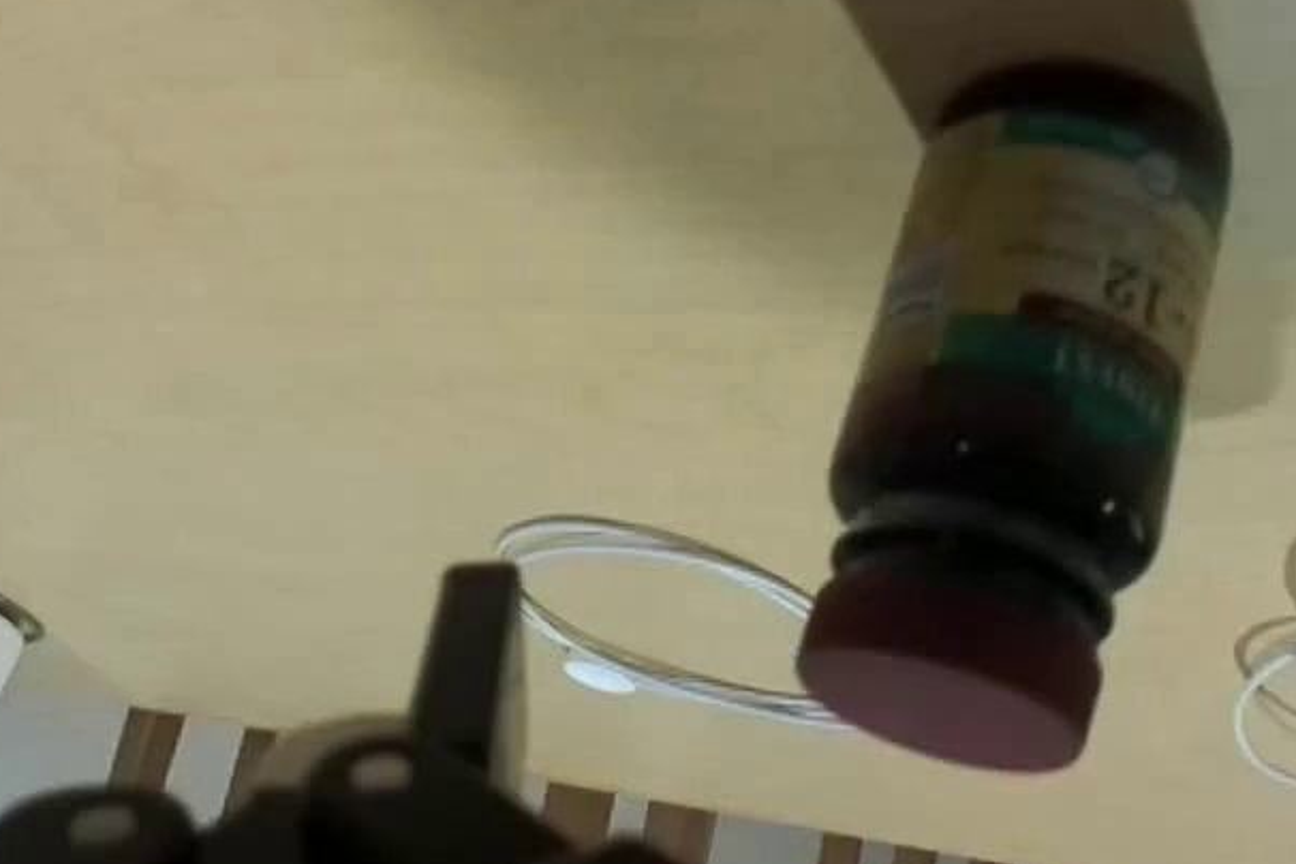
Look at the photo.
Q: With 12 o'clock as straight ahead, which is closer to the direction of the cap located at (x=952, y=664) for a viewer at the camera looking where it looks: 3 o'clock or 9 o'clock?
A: 3 o'clock
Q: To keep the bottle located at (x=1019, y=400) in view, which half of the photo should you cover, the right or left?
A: left
